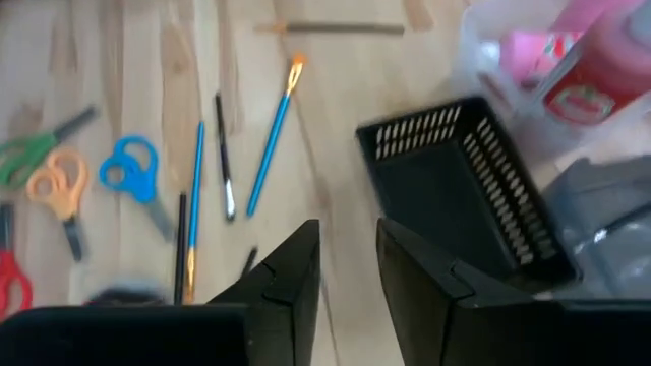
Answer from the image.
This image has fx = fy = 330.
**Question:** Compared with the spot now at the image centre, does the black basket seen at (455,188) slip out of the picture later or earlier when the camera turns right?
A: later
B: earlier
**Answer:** A: later

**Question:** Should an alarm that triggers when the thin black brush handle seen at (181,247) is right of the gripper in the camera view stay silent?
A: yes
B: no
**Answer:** A: yes

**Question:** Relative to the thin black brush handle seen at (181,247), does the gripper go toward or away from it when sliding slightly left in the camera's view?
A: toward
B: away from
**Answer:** A: toward

